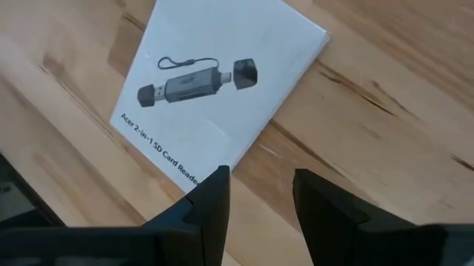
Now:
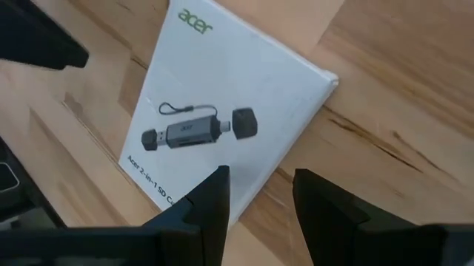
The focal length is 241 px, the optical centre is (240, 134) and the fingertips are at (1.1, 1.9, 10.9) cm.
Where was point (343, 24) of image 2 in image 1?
out of view
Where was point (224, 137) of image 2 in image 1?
[224, 88]
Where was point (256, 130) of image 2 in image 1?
[256, 80]
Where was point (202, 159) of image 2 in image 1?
[200, 113]
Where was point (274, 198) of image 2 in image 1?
[267, 148]
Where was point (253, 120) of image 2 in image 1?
[254, 70]
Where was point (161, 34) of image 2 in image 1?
out of view
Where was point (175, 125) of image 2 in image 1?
[175, 79]
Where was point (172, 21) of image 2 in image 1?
out of view
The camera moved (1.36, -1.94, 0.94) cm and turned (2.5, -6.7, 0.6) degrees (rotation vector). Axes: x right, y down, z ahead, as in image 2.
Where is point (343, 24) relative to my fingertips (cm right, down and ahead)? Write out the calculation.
In image 1: out of view, so can't triangulate
Estimated depth: about 9.4 cm
Right of the camera = (x - centre x) * depth / focal length = (343 - 240) * 9.4 / 241 = 4.0 cm
Down from the camera = (y - centre y) * depth / focal length = (24 - 134) * 9.4 / 241 = -4.3 cm
Offset = (right, down, depth) - fingertips = (4.0, -4.3, 9.4) - (1.1, 1.9, 10.9) = (2.9, -6.2, -1.5) cm
Would the fingertips close on that exact spot? no
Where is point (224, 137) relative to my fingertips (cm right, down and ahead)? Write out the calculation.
In image 1: (224, 88)
Lens distortion: small
Without the rotation = (224, 88) rotated by (-2.5, 6.7, -0.6) degrees = (252, 99)
Parallax in y = 99 - 137 = -38 px
Pixels from centre = 99 - 134 = -35 px
Depth = (focal length * move down - pixels from centre * move ahead) / parallax = (241 * (-1.94) - (-35) * 0.94) / (-38) = (-467.54 - (-32.9)) / (-38) = -434.64 / (-38) = 11.4 cm
Right of the camera = (x - centre x) * depth / focal length = (224 - 240) * 11.4 / 241 = -0.8 cm
Down from the camera = (y - centre y) * depth / focal length = (137 - 134) * 11.4 / 241 = 0.1 cm
Offset = (right, down, depth) - fingertips = (-0.8, 0.1, 11.4) - (1.1, 1.9, 10.9) = (-1.9, -1.8, 0.5) cm
Would the fingertips close on that exact spot? maybe
